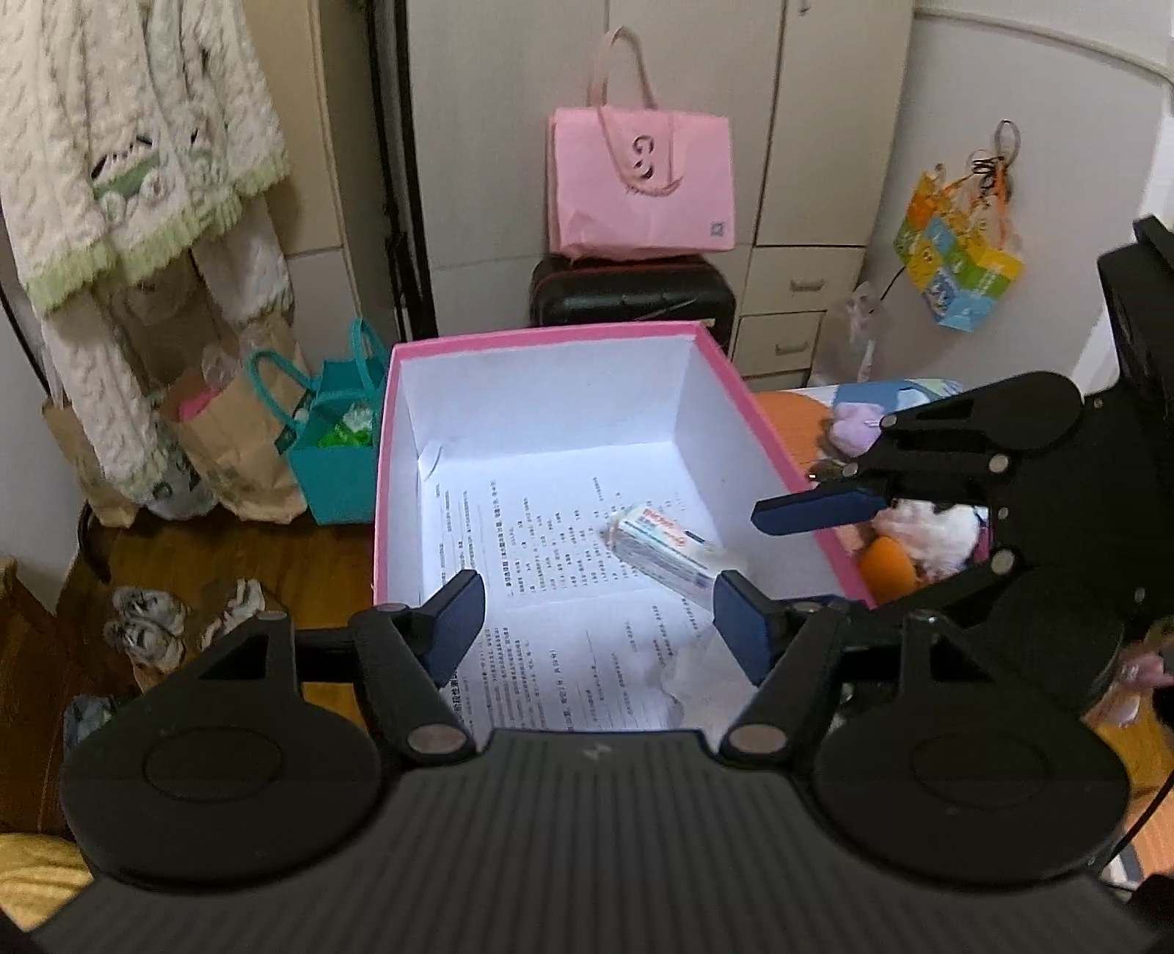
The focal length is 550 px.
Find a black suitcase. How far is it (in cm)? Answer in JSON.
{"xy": [588, 289], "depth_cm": 89.5}
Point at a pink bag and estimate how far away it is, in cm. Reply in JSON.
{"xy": [637, 183], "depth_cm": 84.7}
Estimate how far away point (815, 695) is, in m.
0.069
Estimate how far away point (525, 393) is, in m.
0.369
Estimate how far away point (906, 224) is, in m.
0.929
